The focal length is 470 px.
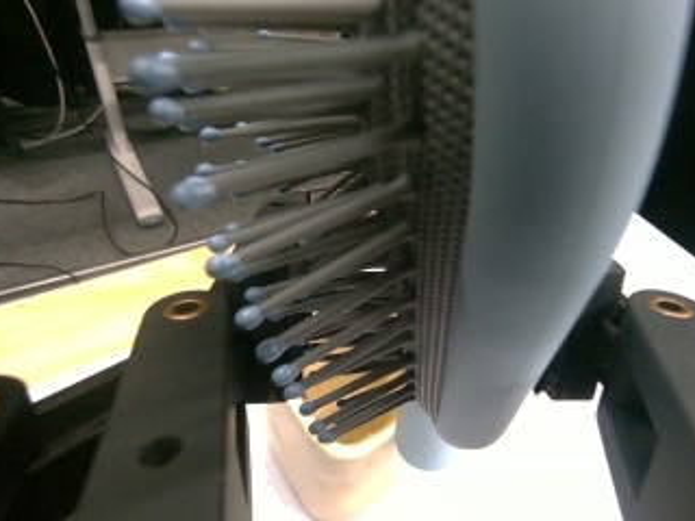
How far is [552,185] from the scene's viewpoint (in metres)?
0.048

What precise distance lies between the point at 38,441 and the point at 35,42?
5.327ft

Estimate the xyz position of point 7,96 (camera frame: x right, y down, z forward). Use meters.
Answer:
(-1.067, -0.517, 1.555)

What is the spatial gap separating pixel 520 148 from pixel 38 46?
1.663 meters

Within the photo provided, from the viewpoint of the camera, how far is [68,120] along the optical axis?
164.3cm

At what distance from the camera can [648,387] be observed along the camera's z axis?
6.6 centimetres

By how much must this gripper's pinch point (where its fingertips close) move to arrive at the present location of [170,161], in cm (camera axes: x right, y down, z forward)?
(-59.5, -32.3, 149.7)

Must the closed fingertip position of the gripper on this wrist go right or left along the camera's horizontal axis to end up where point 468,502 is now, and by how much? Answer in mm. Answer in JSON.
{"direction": "right", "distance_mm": 66}

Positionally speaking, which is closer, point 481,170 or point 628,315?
point 481,170

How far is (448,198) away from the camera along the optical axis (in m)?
0.057

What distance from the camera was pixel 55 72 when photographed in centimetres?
142.5

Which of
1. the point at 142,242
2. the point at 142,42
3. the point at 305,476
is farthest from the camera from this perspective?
the point at 142,42

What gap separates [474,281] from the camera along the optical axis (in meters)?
0.060

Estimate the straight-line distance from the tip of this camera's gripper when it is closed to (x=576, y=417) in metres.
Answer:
0.318

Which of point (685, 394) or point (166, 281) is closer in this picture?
point (685, 394)

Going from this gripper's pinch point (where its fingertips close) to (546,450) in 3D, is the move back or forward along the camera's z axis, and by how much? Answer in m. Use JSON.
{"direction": "forward", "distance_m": 0.222}

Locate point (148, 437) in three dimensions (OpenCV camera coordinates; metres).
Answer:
(-0.023, 0.021, 0.057)

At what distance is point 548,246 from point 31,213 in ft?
5.238

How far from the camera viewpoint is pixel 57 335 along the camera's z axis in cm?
37.7

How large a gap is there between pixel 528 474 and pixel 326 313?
0.995ft

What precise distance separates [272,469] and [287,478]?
0.038 ft

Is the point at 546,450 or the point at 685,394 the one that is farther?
the point at 546,450

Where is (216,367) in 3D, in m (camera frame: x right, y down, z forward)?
(-0.019, 0.015, 0.068)

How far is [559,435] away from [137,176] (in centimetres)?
144.0

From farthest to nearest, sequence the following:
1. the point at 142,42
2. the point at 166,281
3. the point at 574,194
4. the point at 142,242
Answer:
the point at 142,42 > the point at 142,242 > the point at 166,281 > the point at 574,194

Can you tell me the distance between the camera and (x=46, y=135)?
5.180 feet

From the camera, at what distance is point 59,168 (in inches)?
59.67
